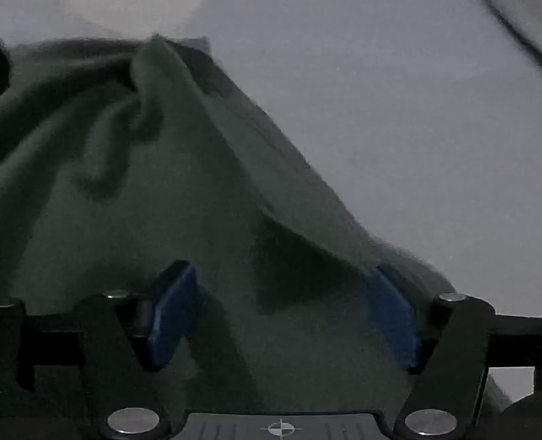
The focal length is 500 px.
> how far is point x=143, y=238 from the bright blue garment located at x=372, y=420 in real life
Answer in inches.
Bright blue garment not found.
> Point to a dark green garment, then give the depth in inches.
x=32, y=186, 6.1 inches
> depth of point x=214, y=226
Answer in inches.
6.3
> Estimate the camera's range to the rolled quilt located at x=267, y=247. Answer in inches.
Not in the image.
